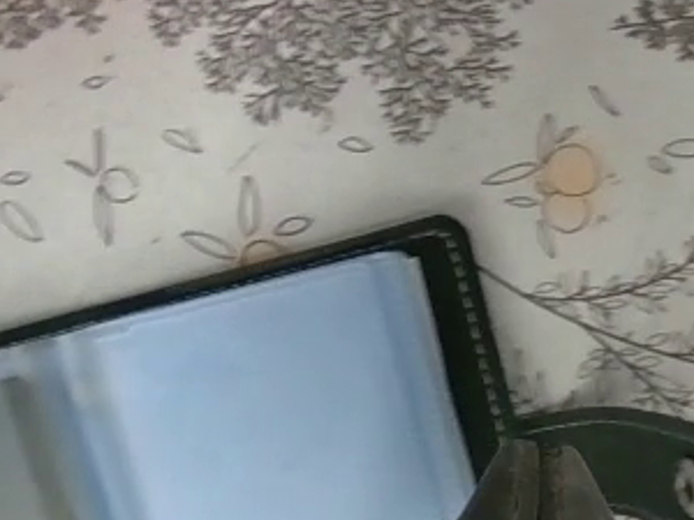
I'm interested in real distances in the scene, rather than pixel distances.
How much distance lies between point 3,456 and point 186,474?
0.120 ft

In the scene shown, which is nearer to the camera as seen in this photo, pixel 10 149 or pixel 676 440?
pixel 676 440

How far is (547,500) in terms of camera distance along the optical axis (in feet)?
0.369

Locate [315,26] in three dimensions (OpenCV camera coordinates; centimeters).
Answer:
(-0.5, -4.3, 19.4)

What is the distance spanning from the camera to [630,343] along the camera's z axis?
0.184 meters

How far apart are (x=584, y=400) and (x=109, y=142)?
0.102m

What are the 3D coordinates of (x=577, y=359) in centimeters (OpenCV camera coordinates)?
(4.4, 1.9, 18.7)

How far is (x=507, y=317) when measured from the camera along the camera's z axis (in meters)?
0.189

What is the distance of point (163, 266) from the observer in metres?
0.203

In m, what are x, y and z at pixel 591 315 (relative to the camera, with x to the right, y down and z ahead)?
(0.046, 0.010, 0.186)

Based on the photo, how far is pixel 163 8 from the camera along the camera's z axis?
20.0 cm

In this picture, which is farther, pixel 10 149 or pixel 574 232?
pixel 10 149

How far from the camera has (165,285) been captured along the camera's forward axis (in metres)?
0.204

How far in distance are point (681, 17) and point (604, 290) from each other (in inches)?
2.05

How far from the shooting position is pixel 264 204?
0.198 meters

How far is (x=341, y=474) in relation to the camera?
0.197 metres

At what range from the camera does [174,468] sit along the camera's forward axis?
0.671 ft

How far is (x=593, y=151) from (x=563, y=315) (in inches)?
1.23

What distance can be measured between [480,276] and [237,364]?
0.049m

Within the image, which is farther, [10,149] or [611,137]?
[10,149]

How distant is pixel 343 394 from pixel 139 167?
58 millimetres
